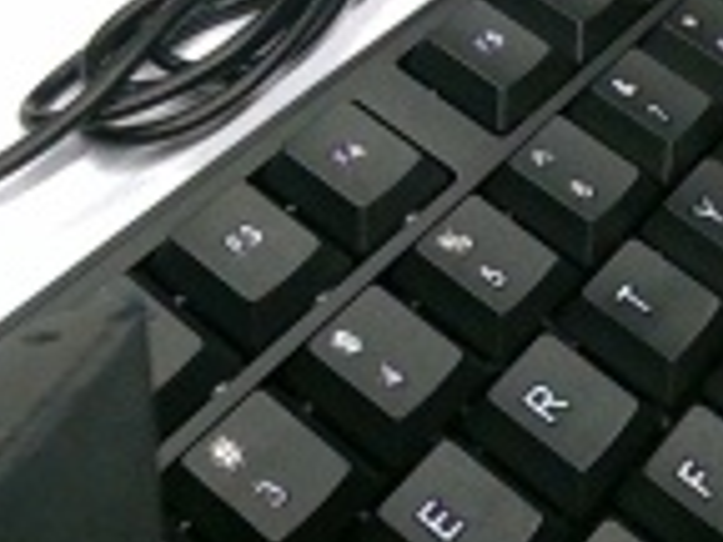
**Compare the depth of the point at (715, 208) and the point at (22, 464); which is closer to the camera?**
The point at (22, 464)

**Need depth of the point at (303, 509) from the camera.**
11.5 cm

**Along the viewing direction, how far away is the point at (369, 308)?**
12.9 cm

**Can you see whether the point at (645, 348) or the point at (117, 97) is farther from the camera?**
The point at (117, 97)

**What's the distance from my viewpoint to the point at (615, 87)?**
15.2 cm

